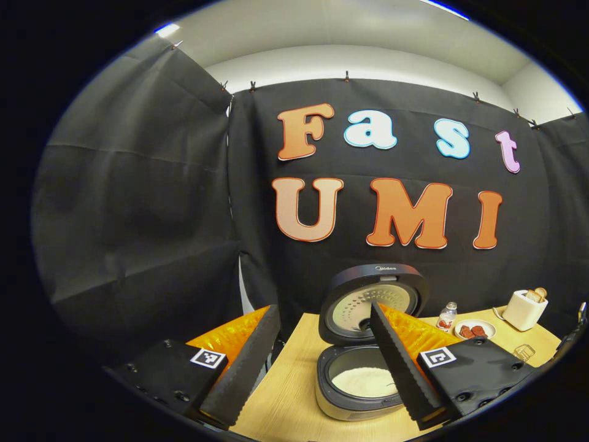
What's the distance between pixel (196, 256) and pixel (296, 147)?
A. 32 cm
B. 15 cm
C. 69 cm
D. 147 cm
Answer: C
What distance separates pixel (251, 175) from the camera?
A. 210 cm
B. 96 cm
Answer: B
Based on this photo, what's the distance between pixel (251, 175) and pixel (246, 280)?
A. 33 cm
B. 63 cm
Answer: B
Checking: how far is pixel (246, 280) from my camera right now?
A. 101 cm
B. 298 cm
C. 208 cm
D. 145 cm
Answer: A
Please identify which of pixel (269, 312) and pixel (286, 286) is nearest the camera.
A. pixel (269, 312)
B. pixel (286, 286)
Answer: A
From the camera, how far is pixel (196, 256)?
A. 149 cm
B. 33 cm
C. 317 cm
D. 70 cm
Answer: D
